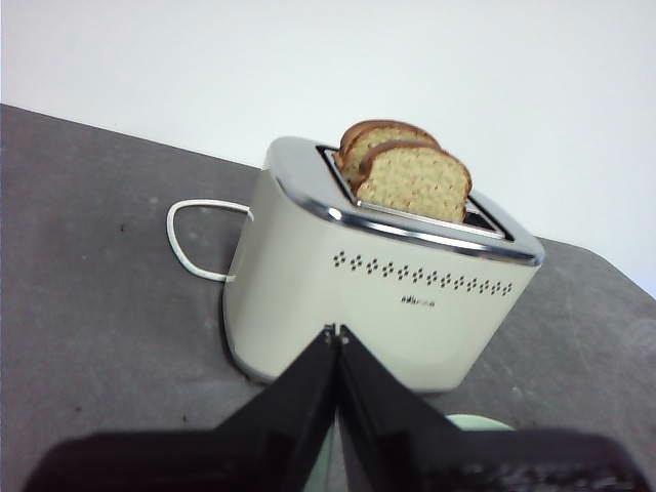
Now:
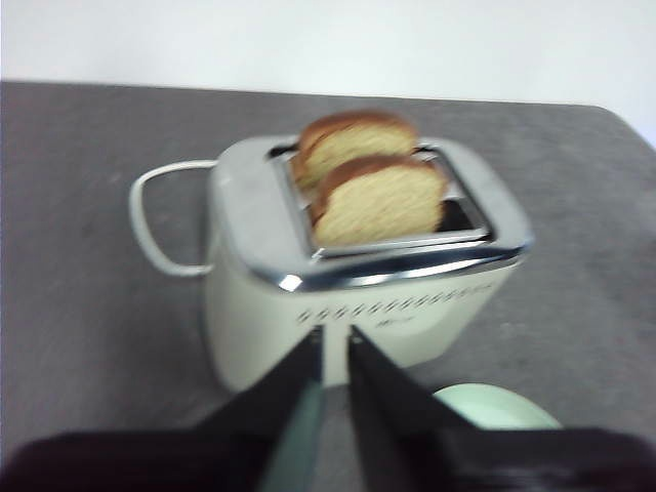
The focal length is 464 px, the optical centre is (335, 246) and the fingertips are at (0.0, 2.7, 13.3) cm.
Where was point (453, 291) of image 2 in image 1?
[475, 280]
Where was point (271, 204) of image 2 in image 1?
[319, 167]
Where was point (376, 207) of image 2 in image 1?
[409, 188]
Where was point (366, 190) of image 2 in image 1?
[402, 166]
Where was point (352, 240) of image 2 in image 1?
[387, 206]
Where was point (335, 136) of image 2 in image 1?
[375, 134]
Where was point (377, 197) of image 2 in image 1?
[410, 177]
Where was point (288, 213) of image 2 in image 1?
[333, 175]
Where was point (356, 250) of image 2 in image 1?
[391, 211]
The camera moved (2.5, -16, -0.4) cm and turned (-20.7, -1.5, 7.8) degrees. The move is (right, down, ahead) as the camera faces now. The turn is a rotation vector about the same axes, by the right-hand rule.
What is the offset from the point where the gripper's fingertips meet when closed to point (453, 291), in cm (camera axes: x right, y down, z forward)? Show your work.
Match in image 1: (475, 280)
Lens distortion: small
With the camera's turn undone = (475, 280) rotated by (20.7, 1.5, -7.8) degrees = (487, 87)
Parallax in y = 87 - 291 = -204 px
Pixels from centre = 87 - 246 = -159 px
Depth = (focal length · move down - pixels from centre · move ahead) / parallax = (464 · (-16) - (-159) · (-0.4)) / (-204) = (-7424 - 63.6) / (-204) = -7487.6 / (-204) = 36.7 cm
Right of the camera = (x - centre x) · depth / focal length = (453 - 335) · 36.7 / 464 = 9.3 cm
Down from the camera = (y - centre y) · depth / focal length = (291 - 246) · 36.7 / 464 = 3.6 cm
From the fingertips = (right, down, depth) - fingertips = (9.3, 3.6, 36.7) - (0.0, 2.7, 13.3) = (9.3, 0.9, 23.4) cm
Between the fingers? no
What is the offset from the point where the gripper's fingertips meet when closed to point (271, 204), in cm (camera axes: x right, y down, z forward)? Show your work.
Match in image 1: (319, 167)
Lens distortion: small
With the camera's turn undone = (319, 167) rotated by (20.7, 1.5, -7.8) degrees = (305, -22)
Parallax in y = -22 - 204 = -226 px
Pixels from centre = -22 - 246 = -268 px
Depth = (focal length · move down - pixels from centre · move ahead) / parallax = (464 · (-16) - (-268) · (-0.4)) / (-226) = (-7424 - 107.2) / (-226) = -7531.2 / (-226) = 33.3 cm
Right of the camera = (x - centre x) · depth / focal length = (271 - 335) · 33.3 / 464 = -4.6 cm
Down from the camera = (y - centre y) · depth / focal length = (204 - 246) · 33.3 / 464 = -3.0 cm
From the fingertips = (right, down, depth) - fingertips = (-4.6, -3.0, 33.3) - (0.0, 2.7, 13.3) = (-4.6, -5.7, 20.0) cm
Between the fingers? no
